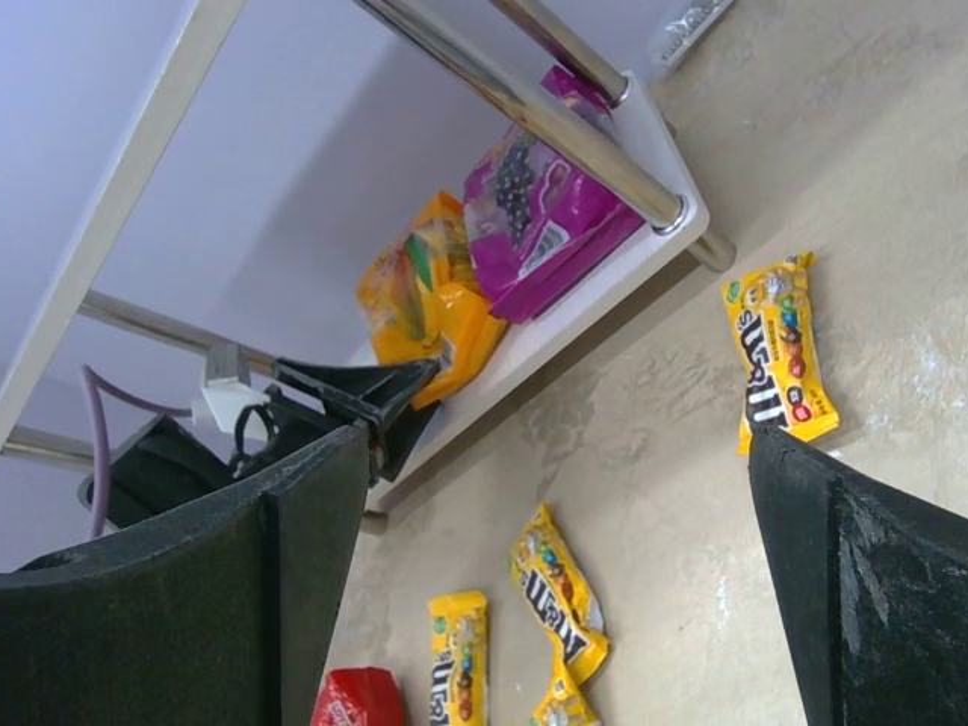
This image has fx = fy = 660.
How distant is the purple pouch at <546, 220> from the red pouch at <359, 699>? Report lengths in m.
About 0.415 m
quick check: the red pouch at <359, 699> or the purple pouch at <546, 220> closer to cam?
The purple pouch
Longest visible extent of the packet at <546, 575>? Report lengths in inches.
About 4.5 in
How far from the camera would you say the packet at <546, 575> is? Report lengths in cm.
About 46.7 cm
